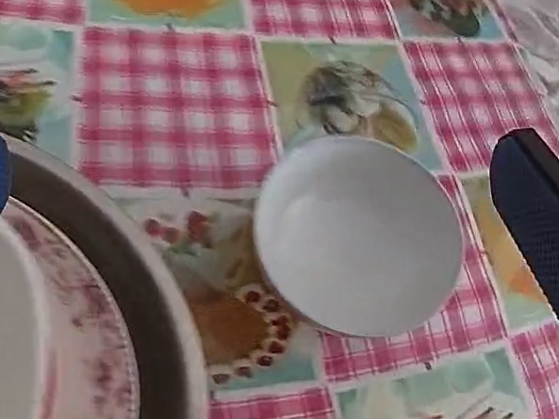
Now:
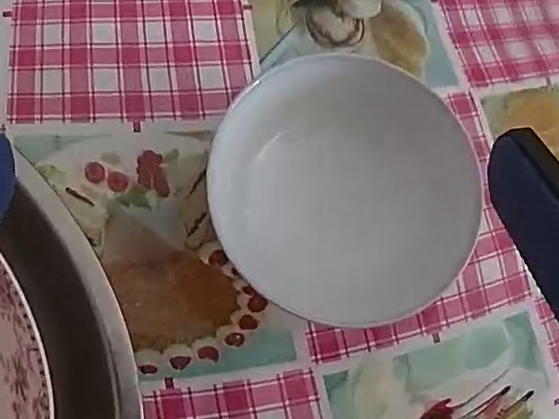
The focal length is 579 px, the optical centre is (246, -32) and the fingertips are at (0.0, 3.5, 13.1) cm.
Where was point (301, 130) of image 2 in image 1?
[324, 192]
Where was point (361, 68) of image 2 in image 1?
[369, 148]
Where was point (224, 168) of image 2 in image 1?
[264, 214]
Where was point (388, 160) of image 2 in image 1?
[389, 221]
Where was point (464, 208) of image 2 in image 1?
[450, 261]
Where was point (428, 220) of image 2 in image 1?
[421, 266]
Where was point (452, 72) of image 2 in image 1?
[438, 159]
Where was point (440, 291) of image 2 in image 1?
[431, 324]
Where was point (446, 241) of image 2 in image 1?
[437, 284]
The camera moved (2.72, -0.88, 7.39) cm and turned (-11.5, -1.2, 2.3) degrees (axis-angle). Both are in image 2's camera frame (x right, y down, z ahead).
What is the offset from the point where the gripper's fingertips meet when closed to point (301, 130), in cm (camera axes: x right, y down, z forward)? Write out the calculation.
In image 1: (324, 192)
Lens distortion: too large to triangulate
Estimated depth ≈ 24.6 cm
Right of the camera ≈ 2.4 cm
Down from the camera ≈ 7.1 cm
From the fingertips = (right, down, depth) - fingertips = (2.4, 7.1, 24.6) - (0.0, 3.5, 13.1) = (2.4, 3.6, 11.5) cm
If I closed now, would that point be between the fingertips? no
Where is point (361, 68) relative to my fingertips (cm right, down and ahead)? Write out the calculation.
In image 1: (369, 148)
Lens distortion: too large to triangulate
Estimated depth ≈ 24.3 cm
Right of the camera = (x - centre x) * depth / focal length = (361 - 246) * 24.3 / 579 = 4.8 cm
Down from the camera = (y - centre y) * depth / focal length = (68 - (-32)) * 24.3 / 579 = 4.2 cm
From the fingertips = (right, down, depth) - fingertips = (4.8, 4.2, 24.3) - (0.0, 3.5, 13.1) = (4.8, 0.7, 11.2) cm
If I closed now, would that point be between the fingertips? no
